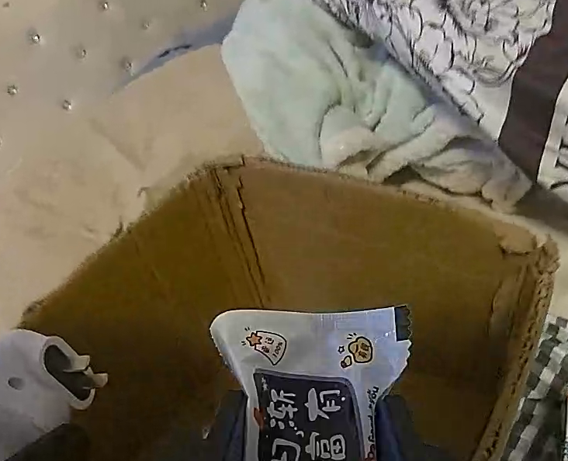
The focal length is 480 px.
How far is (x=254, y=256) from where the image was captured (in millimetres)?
368

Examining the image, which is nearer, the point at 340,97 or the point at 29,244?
the point at 29,244

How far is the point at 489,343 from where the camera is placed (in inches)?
10.69

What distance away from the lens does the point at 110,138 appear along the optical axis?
1.643ft

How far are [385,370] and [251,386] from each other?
3.4 cm

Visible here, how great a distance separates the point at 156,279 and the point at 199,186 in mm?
67

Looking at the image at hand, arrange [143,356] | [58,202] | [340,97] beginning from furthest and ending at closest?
1. [340,97]
2. [58,202]
3. [143,356]

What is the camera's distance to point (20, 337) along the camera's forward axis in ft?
0.531

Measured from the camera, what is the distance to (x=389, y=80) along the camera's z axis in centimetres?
46.6

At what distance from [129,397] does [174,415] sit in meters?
0.051

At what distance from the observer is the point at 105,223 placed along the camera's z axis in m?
0.412

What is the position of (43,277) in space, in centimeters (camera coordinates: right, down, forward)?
(-19.7, 3.4, 35.6)

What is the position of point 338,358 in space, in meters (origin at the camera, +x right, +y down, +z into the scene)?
(0.014, 0.033, 0.119)

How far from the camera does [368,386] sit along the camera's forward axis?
0.114 m

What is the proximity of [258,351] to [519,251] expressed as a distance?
15.5cm

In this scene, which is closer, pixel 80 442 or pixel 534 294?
pixel 80 442

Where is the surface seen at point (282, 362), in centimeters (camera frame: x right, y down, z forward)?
(-0.1, 3.4, 12.0)

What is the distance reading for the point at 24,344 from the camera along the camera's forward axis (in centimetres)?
15.9

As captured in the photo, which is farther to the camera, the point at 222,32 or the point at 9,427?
the point at 222,32

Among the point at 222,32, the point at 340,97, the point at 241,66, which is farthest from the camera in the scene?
the point at 222,32

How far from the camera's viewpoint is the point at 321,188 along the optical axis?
11.28 inches

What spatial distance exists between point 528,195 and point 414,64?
19.3 cm

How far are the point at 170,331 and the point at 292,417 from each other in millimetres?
225
